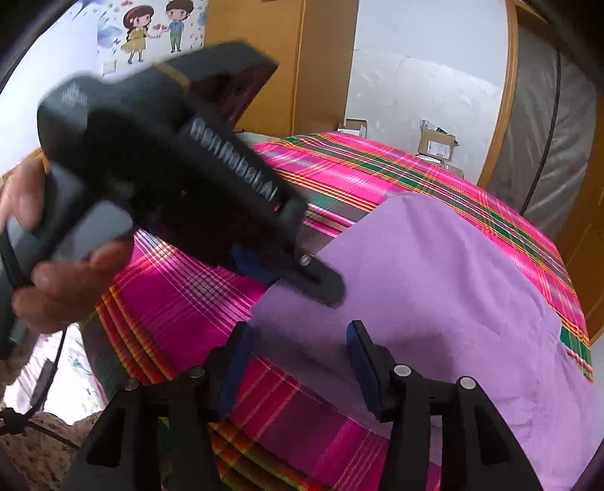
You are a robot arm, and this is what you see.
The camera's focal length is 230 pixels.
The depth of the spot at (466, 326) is 12.3 centimetres.
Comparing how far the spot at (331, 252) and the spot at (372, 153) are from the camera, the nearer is the spot at (331, 252).
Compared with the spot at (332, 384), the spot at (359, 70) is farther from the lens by 93.0 centimetres.
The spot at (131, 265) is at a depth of 17.4 centimetres.
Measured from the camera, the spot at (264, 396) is 11.3 centimetres away.
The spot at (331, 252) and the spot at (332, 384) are 9.2 centimetres apart.
